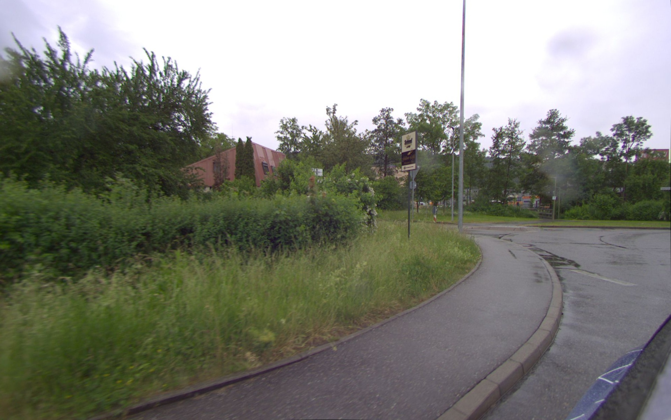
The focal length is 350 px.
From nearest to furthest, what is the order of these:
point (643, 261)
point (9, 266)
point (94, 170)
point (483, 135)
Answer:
point (9, 266), point (643, 261), point (94, 170), point (483, 135)

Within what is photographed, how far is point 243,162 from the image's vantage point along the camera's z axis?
33755mm

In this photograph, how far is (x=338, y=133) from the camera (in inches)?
618

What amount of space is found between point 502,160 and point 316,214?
4769 centimetres

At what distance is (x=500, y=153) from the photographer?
157 ft

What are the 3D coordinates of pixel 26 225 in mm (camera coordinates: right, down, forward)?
(-3449, 217, 3922)

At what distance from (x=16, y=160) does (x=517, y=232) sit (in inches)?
807

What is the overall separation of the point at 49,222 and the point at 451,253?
6.72 m

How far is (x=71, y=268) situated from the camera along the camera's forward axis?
14.0 feet

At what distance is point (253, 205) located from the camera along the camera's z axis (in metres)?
5.88

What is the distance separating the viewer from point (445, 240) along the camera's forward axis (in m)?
8.38

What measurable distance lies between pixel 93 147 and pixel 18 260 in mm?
12454

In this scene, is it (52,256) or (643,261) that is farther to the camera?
(643,261)

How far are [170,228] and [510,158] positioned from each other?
51.1m

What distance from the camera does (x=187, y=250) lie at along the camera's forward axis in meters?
5.05

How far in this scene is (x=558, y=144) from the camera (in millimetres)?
50035

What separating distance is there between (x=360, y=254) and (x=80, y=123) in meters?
13.5

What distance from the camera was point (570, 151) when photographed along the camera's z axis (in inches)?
2104

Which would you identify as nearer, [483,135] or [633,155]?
[483,135]

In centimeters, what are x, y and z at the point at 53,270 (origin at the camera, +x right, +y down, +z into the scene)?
(-322, 72, 403)

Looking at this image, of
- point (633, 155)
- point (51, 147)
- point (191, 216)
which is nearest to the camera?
point (191, 216)

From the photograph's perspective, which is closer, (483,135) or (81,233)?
(81,233)

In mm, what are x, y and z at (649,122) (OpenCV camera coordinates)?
(45288, -11419, 49256)
